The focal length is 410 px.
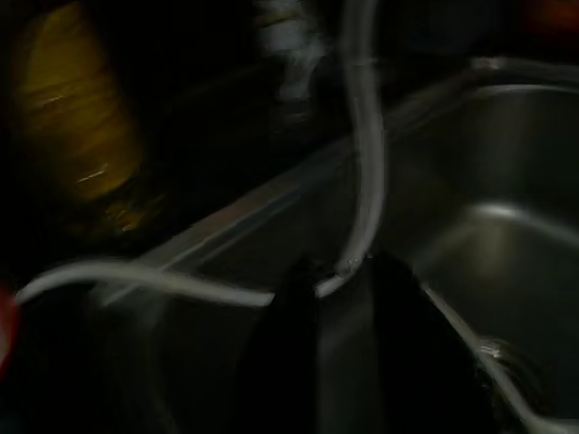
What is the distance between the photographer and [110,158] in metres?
0.33

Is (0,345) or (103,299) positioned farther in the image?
(103,299)

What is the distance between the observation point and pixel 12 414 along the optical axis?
0.548 feet

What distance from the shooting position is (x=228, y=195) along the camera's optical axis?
0.37 metres

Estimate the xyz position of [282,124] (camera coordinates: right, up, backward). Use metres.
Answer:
(-0.006, 0.099, -0.433)

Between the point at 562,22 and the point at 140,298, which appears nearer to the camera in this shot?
the point at 140,298

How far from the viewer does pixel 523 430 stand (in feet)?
1.23

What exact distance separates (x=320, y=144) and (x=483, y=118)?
0.23 meters

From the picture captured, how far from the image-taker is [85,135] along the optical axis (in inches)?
12.41

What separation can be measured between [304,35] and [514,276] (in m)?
0.39

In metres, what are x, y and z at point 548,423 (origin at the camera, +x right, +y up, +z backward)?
(0.242, -0.193, -0.374)

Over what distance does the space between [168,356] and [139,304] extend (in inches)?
1.74

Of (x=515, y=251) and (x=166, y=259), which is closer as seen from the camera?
(x=166, y=259)

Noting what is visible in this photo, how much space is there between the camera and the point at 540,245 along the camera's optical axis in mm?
524

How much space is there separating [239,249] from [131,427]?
168 millimetres

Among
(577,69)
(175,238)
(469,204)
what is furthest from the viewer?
(469,204)

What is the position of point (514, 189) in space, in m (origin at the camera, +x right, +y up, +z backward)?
(0.306, 0.038, -0.540)

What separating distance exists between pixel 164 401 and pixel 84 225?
16.9cm

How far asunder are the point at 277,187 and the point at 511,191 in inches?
13.89

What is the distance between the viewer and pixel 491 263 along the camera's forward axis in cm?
52.4

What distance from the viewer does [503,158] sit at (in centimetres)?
51.9

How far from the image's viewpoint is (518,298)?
485 millimetres

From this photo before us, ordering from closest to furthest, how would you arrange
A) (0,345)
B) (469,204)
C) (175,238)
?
(0,345) → (175,238) → (469,204)
